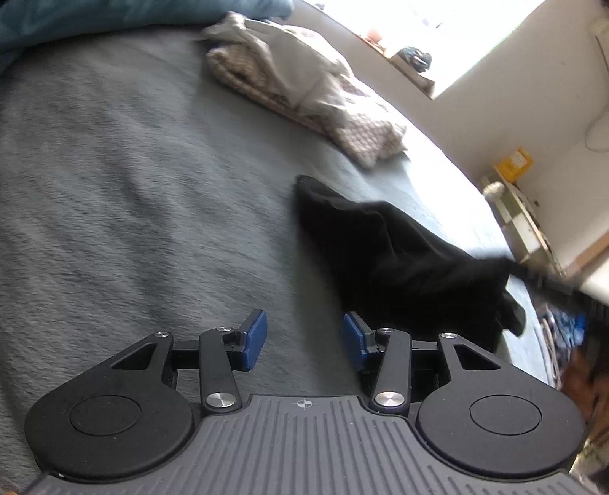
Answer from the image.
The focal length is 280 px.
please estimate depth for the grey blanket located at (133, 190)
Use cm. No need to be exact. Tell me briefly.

The camera is separated from the grey blanket located at (133, 190) by 16 cm.

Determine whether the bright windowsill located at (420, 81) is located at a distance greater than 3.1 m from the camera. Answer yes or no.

no

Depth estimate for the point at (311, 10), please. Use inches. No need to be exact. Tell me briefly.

From the viewpoint of this photo, the point at (311, 10) is 45 in away.

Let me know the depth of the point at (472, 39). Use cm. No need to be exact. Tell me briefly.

Measured from the camera, the point at (472, 39) is 129 cm away.

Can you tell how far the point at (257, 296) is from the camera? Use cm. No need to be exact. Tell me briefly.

Along the camera's viewing axis, the point at (257, 296) is 18 cm out.

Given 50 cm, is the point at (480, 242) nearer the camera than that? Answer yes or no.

no

